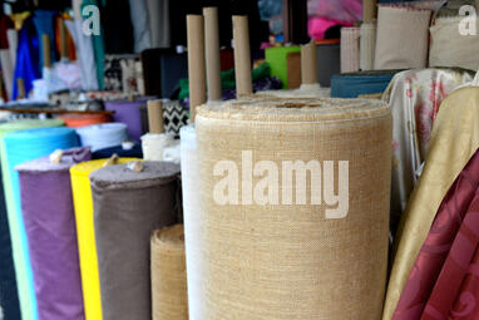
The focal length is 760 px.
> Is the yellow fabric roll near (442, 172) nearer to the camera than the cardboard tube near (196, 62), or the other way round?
The nearer one is the yellow fabric roll.
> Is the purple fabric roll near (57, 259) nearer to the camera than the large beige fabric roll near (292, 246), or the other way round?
The nearer one is the large beige fabric roll.
